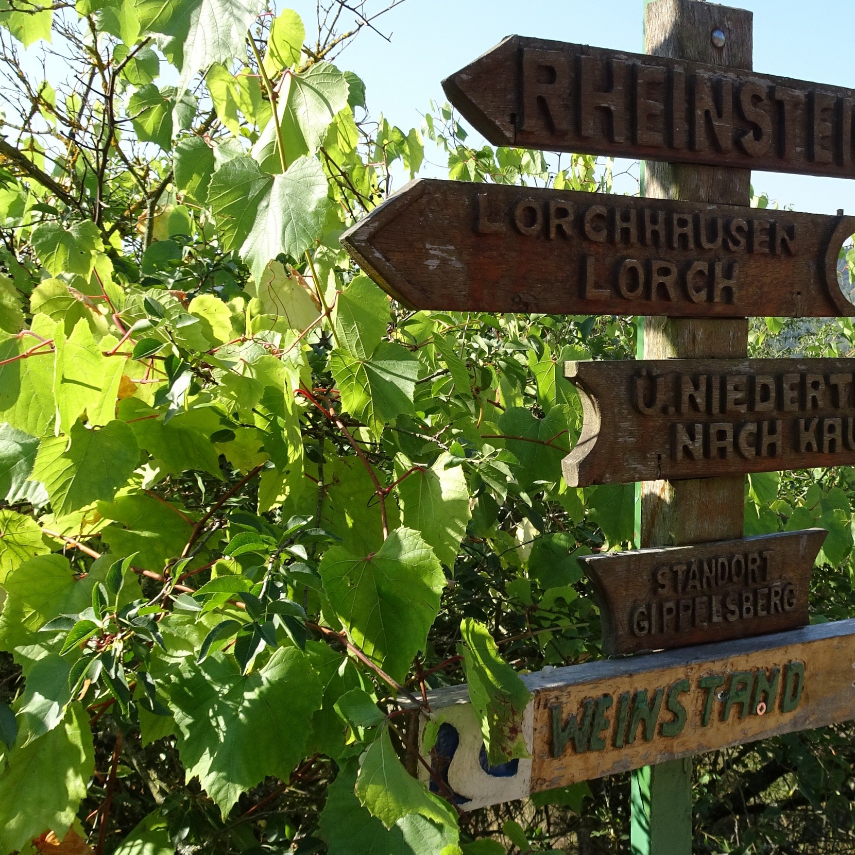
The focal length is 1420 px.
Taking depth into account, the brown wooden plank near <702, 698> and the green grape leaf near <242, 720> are 0.64 meters apart.
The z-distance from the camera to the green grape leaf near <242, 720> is 1.25 meters.
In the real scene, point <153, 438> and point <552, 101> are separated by 0.57 meters, point to point.
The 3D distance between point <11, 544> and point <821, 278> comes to 1.00 meters.
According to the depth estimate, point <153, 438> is 1.40 meters from the camera.
